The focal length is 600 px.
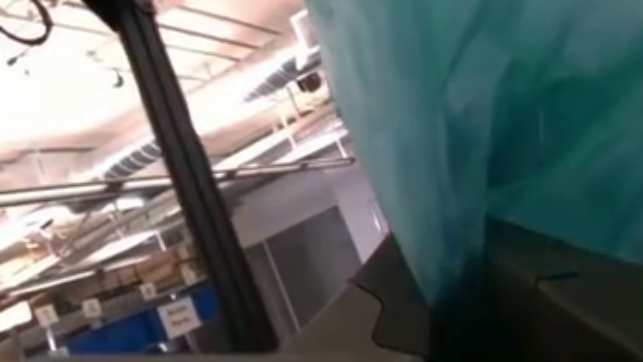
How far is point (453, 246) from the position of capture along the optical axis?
8.4 cm

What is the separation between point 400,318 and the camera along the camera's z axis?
68 millimetres

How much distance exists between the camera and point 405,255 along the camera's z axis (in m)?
0.082

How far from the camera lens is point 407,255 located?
81 millimetres
